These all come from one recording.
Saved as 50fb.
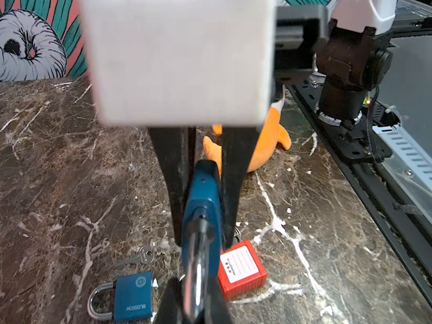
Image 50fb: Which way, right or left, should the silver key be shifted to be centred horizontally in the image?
right
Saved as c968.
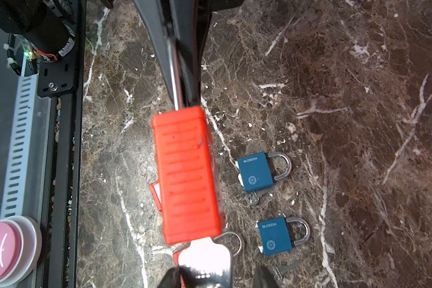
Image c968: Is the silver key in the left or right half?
right
